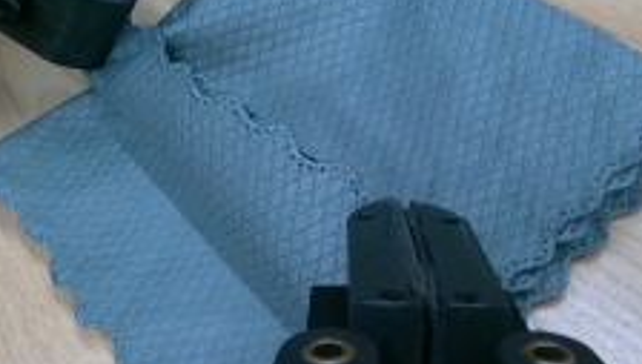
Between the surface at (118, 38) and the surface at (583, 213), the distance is 4 inches.
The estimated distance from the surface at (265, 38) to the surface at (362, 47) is 1 inch.
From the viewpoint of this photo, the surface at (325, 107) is 6 inches away.
